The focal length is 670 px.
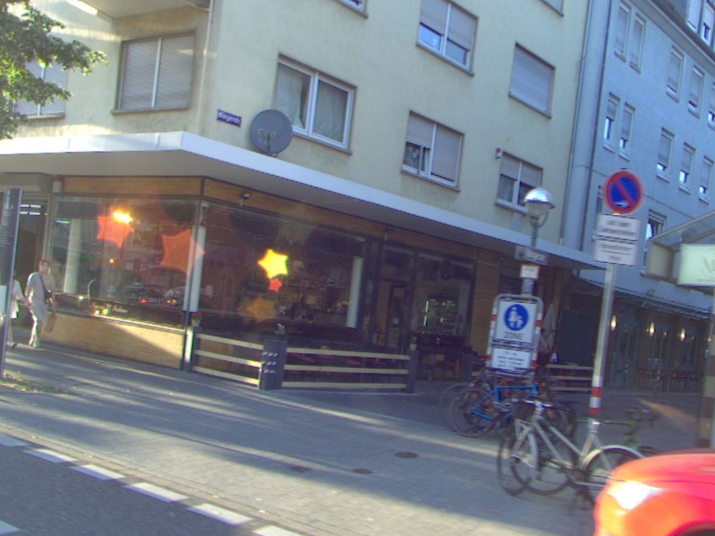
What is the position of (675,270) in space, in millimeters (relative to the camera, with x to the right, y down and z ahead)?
(4884, 39, 10133)

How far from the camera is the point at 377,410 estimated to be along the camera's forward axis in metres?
11.1

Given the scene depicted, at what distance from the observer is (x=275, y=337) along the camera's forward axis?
46.5 feet

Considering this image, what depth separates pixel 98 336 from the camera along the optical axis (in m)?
14.1

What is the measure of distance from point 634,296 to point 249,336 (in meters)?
14.6

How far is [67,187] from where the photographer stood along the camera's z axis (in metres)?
15.2

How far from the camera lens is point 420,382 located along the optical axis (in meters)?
16.8

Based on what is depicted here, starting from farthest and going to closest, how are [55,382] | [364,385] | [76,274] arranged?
1. [76,274]
2. [364,385]
3. [55,382]

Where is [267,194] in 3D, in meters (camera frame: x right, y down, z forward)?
(-1.85, -1.44, 13.99)

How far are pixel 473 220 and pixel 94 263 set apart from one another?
927 cm

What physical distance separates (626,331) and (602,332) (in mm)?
2412

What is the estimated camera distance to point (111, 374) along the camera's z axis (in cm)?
1176

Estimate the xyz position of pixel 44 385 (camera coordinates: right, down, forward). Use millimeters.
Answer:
(-4781, 1740, 10215)

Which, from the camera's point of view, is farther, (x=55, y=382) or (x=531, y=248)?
(x=531, y=248)

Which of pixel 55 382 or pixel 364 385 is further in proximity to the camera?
pixel 364 385

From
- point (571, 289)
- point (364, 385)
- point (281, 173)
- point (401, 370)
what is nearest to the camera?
point (281, 173)

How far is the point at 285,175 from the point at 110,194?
461 centimetres

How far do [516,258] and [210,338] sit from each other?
10.9 m

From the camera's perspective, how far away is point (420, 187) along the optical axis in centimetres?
1713

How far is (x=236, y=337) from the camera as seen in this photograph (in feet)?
43.0

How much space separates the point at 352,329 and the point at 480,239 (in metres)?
4.03

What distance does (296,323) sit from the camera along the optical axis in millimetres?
17950
